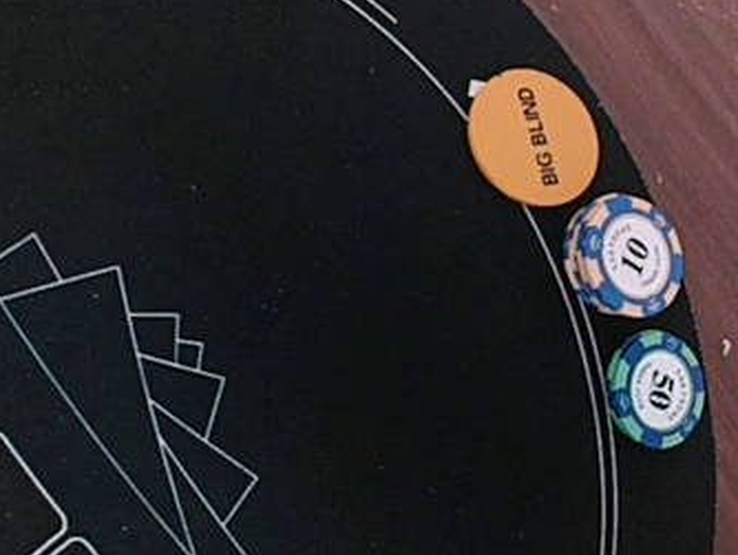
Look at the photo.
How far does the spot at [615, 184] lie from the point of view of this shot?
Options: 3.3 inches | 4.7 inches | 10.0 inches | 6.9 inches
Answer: 10.0 inches
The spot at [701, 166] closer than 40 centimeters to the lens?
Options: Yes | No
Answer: Yes
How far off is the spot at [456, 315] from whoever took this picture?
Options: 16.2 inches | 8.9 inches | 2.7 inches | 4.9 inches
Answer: 8.9 inches
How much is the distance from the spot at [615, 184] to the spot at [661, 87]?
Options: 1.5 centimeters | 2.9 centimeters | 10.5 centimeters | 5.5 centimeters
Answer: 5.5 centimeters
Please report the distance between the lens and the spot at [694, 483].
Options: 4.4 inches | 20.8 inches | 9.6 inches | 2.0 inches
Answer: 9.6 inches
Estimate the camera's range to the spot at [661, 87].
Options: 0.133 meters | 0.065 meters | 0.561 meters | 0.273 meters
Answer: 0.273 meters
